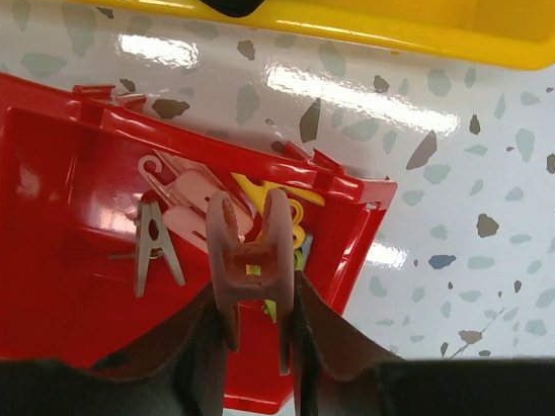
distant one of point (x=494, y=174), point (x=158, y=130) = point (x=494, y=174)
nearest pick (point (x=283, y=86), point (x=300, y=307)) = point (x=300, y=307)
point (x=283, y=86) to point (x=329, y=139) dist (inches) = 1.6
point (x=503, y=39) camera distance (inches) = 6.5
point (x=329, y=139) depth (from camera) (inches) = 9.2
